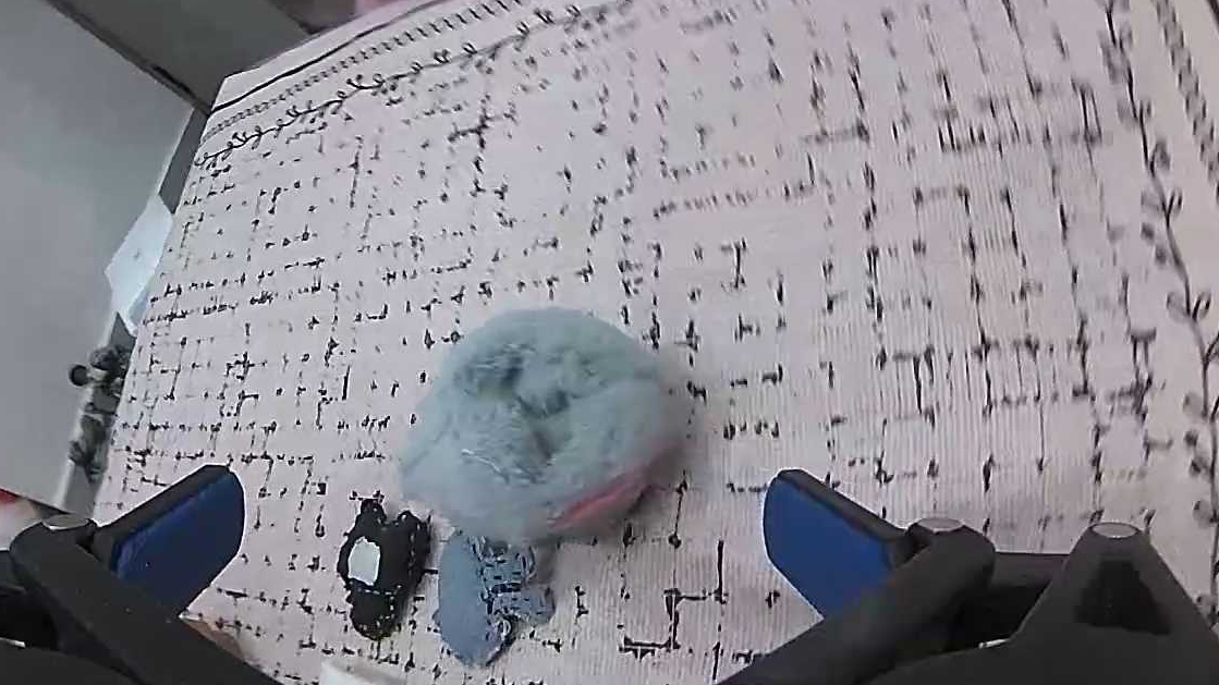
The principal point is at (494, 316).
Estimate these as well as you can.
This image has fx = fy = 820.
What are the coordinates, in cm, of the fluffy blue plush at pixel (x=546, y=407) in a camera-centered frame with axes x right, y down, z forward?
(1.5, 4.2, 26.6)
